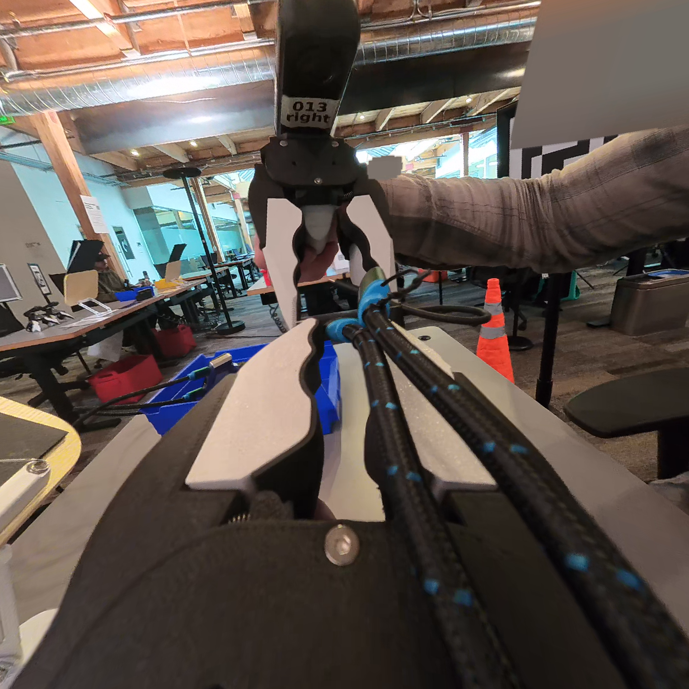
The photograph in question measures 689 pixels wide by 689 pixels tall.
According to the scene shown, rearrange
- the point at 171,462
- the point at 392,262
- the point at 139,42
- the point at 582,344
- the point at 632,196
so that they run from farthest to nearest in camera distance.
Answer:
1. the point at 139,42
2. the point at 582,344
3. the point at 632,196
4. the point at 392,262
5. the point at 171,462

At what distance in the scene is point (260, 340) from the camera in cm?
334.6

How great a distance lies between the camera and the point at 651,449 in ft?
3.891

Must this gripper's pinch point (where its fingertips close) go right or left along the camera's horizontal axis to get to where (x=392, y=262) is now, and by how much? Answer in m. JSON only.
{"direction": "right", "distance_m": 0.034}

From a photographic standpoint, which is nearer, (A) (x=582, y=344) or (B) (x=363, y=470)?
(B) (x=363, y=470)

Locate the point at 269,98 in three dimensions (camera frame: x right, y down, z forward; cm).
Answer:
(-91.0, -298.9, 351.7)

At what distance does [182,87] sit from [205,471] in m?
4.330

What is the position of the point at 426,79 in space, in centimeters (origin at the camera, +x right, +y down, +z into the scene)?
(102.7, -331.4, 362.0)

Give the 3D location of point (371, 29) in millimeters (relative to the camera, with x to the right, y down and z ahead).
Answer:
(279, -3251, 2981)

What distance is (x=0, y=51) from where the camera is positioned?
2846 mm

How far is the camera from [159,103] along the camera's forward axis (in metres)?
3.452

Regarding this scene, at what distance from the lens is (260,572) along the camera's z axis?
0.150ft

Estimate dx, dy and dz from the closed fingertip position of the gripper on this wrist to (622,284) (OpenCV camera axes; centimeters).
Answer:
(204.5, -43.4, 198.2)

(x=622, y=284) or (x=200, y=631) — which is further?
(x=622, y=284)

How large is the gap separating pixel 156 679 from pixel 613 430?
1.571 feet

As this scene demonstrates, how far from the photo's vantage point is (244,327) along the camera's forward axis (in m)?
3.956

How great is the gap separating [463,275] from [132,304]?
4177 millimetres

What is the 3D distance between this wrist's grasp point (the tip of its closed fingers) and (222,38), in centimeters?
470.3

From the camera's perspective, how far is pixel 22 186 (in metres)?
4.798

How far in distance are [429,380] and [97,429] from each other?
2751 millimetres

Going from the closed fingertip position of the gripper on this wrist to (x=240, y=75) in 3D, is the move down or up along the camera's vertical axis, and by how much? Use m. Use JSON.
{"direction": "up", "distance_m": 2.794}

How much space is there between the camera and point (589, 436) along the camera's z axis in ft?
4.320

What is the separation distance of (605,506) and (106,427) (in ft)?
8.874

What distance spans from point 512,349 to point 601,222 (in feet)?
6.860

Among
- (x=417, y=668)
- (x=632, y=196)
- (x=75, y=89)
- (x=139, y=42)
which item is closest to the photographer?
(x=417, y=668)

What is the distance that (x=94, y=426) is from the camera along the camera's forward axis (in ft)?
6.853
